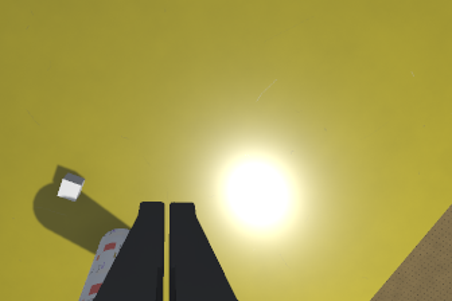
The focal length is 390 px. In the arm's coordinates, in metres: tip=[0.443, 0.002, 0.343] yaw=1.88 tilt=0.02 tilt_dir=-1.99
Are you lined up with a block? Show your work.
Block: pixel (70, 187)
Where the gripper would land: (172, 95)
Offset right in the image ~ -0.110 m
Offset up in the image ~ -0.100 m
Image right, in the arm's axes = (cos(yaw), sin(yaw)) = (cos(1.88), sin(1.88)) = (-0.304, 0.953)
Image up, in the arm's axes = (-sin(yaw), cos(yaw)) = (-0.953, -0.304)
Move = offset right * image right + offset up * image up = -0.110 * (-0.304, 0.953) + (-0.100) * (-0.953, -0.304) = (0.129, -0.074) m
Goal = tip + move = (0.443, 0.002) + (0.129, -0.074) = (0.572, -0.072) m
Distance to move = sqrt(0.129**2 + (-0.074)**2) = 0.149 m
Lined up (within 0.02 m)? 0.149 >= 0.02, so no
